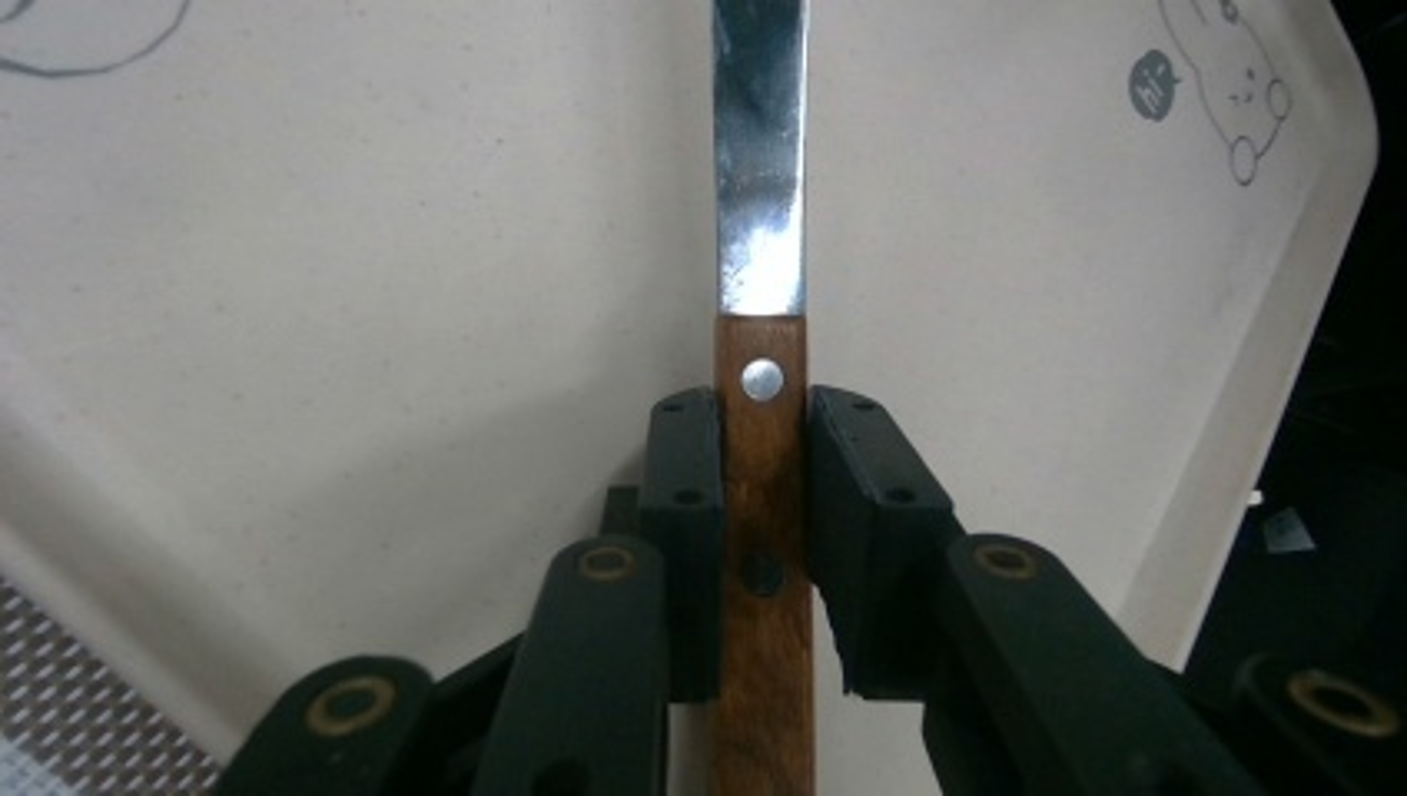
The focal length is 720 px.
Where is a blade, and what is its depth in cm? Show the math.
Pixel: (764, 194)
Edge pixels: (718, 157), (801, 157)
Apparent span = 801 − 718 = 83 px
Physical span ≈ 1.0 cm
Distance = focal length × physical span / apparent span = 720 × 1.0 / 83 = 8.7 cm
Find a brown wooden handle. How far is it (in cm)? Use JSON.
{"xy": [764, 714], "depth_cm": 8.9}
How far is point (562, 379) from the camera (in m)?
0.11
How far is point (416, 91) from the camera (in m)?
0.11
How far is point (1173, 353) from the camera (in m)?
0.20
